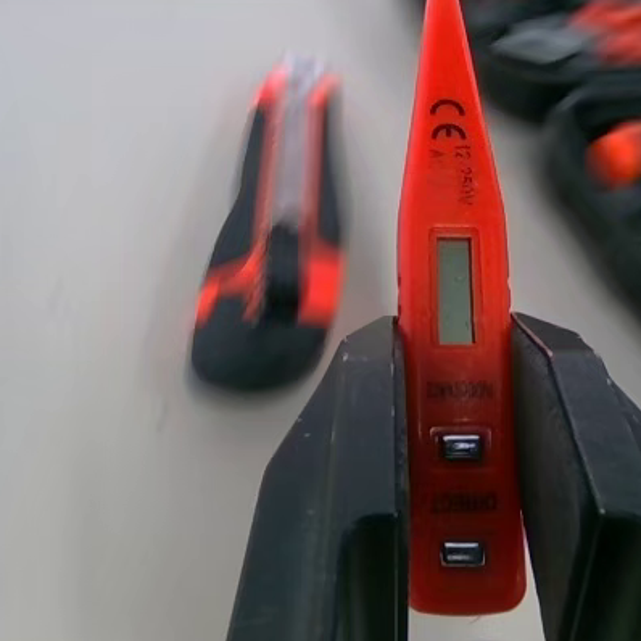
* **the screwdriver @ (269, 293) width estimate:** 3.4 centimeters
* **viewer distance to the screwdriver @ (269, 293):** 16.2 centimeters
